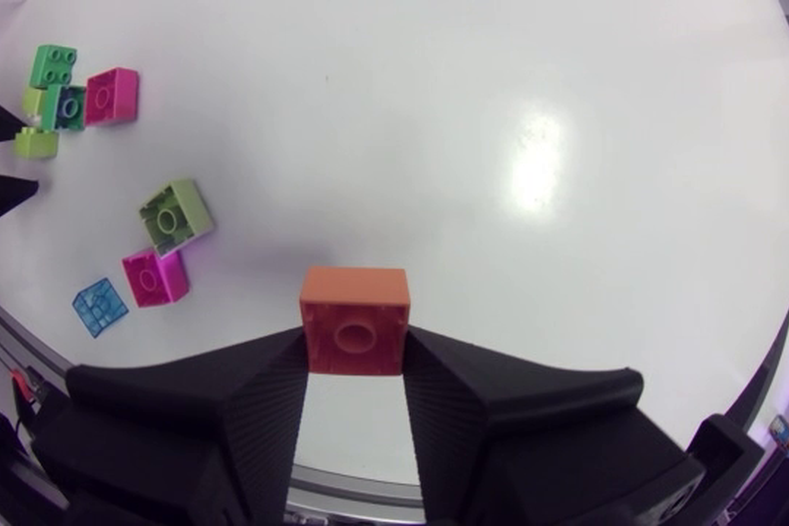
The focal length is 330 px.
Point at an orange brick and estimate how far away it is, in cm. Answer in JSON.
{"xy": [355, 322], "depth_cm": 9.3}
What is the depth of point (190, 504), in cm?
2.6
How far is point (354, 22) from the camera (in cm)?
13.7
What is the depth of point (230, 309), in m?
0.187
